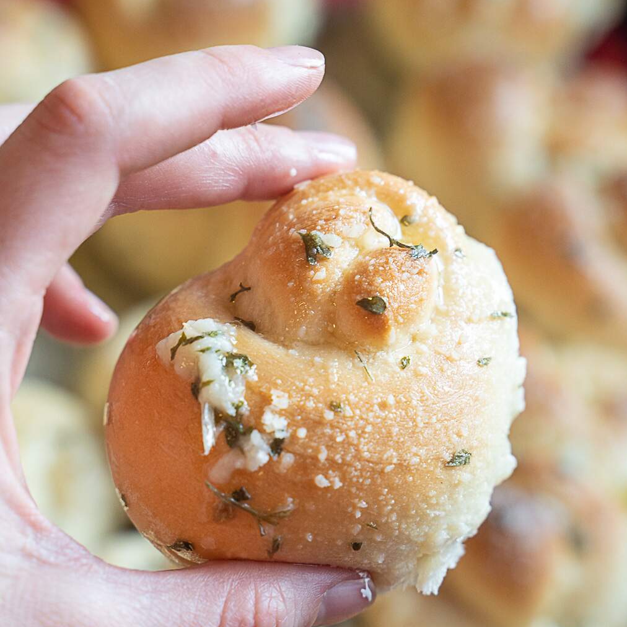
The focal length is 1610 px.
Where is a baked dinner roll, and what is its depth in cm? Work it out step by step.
Pixel: (323, 391)
Endpoints: (139, 528), (497, 261)
Span in pixels = √((497 − 139)² + (528 − 261)²) = 447 px
Physical span ≈ 6.4 cm
Distance from the camera = focal length × physical span ÷ span in pixels = 1610 × 6.4 ÷ 447 = 23.1 cm
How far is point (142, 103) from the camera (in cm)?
21.0
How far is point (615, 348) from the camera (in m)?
0.429
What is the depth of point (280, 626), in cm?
23.0
